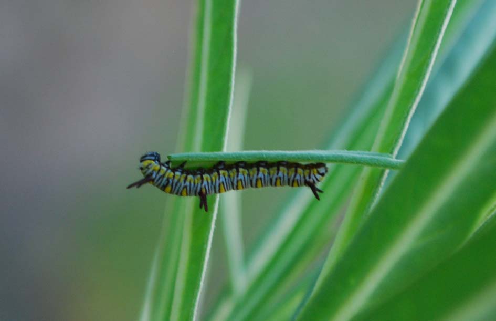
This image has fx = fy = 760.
- The narrow green leaf at column 294, row 156: how long?
A: 0.029 m
B: 0.016 m
- A
- Tell me the distance between the camera and the blurred green leaf at column 234, row 199.
A: 0.324 m
B: 0.155 m
- B
- Find the distance between the narrow green leaf at column 294, row 156 and the camera.
A: 0.096 m
B: 0.330 m
C: 0.145 m
D: 0.219 m
- A
